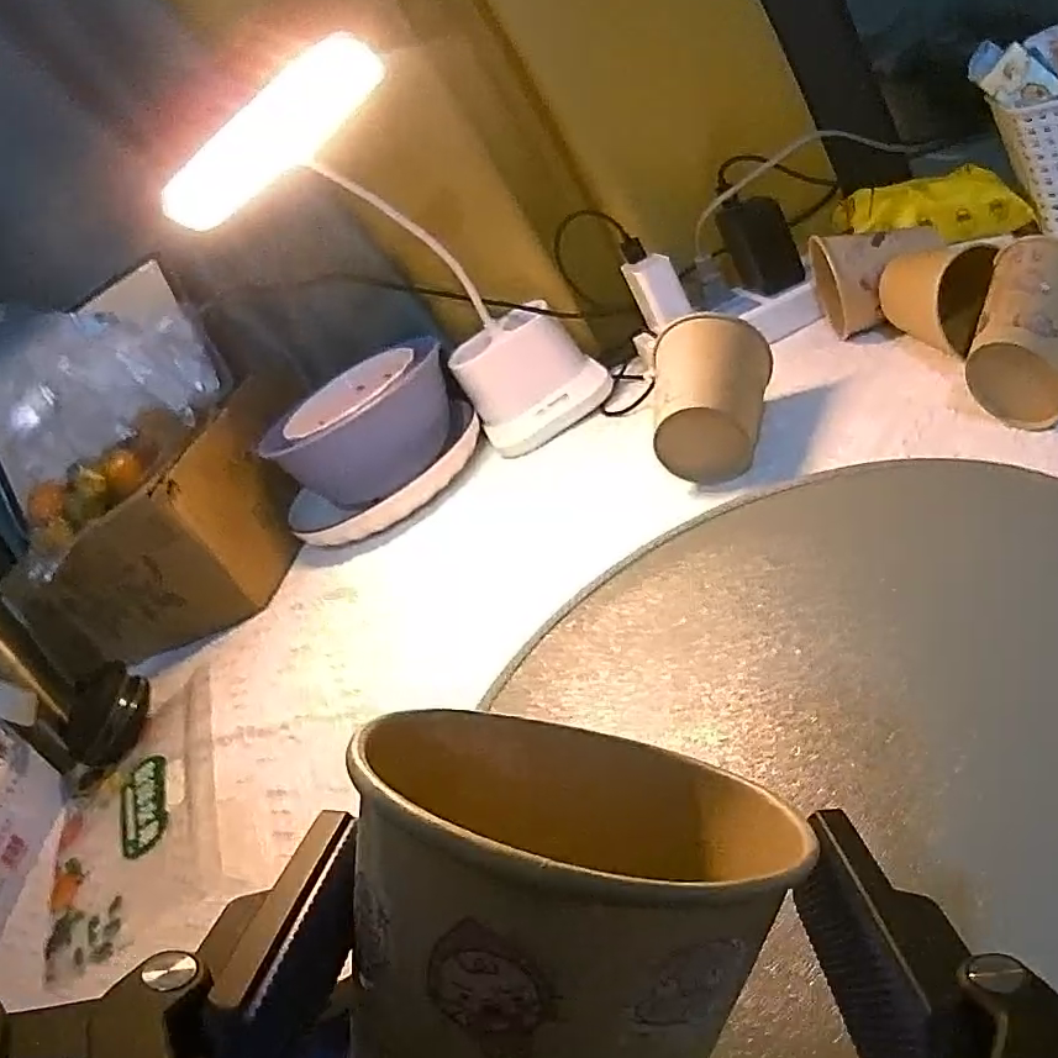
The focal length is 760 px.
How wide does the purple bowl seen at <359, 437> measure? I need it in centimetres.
13.4
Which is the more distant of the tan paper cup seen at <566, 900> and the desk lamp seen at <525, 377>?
desk lamp
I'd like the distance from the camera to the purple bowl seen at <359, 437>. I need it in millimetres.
523
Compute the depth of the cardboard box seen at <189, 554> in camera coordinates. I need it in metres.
0.510
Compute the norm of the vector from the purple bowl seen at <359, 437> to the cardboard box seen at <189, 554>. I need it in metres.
0.155
